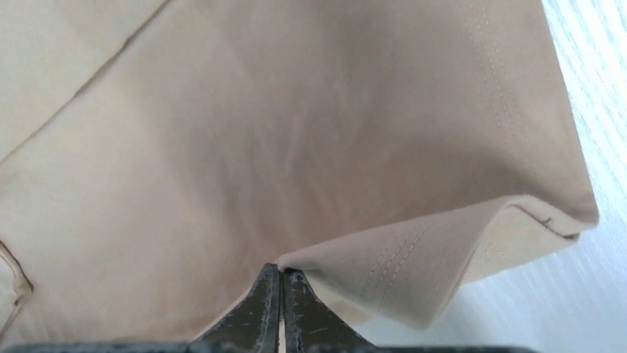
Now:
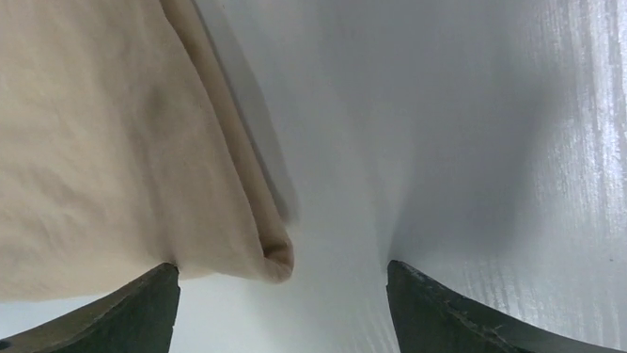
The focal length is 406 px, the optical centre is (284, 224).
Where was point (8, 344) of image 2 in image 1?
on the gripper
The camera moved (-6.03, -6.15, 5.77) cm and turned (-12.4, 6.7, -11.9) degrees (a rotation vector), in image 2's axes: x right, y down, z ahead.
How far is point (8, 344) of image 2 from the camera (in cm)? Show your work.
In image 1: it moves with the camera, so can't triangulate
Depth ≈ 7.5 cm
